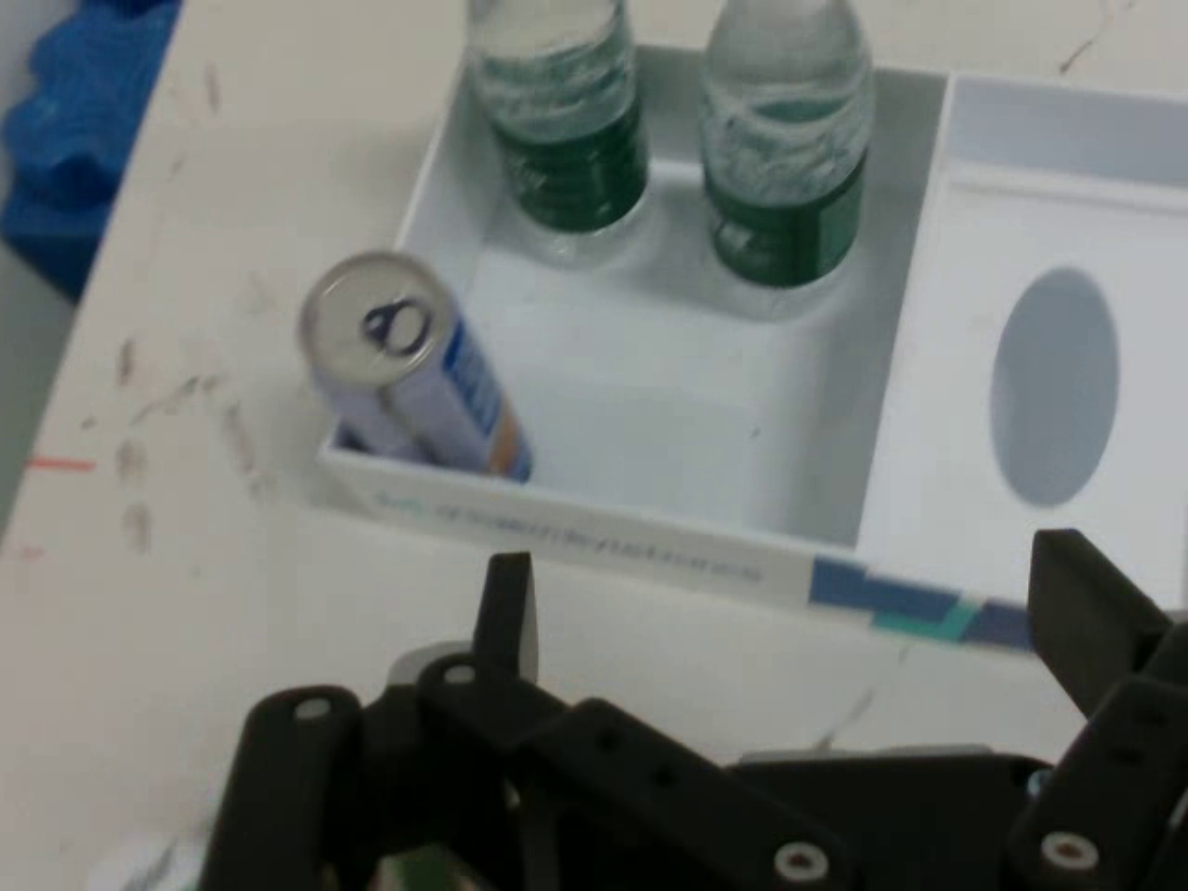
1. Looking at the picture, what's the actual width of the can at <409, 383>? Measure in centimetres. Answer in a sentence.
The width across the can at <409, 383> works out to 5.3 cm.
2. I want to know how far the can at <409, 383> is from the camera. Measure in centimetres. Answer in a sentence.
The distance from the camera to the can at <409, 383> is 35.2 cm.
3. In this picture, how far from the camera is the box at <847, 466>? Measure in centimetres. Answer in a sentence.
The box at <847, 466> is at a depth of 45.5 cm.
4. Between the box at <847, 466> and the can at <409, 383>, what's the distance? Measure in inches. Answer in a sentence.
The 3D distance between the box at <847, 466> and the can at <409, 383> comes to 7.6 in.
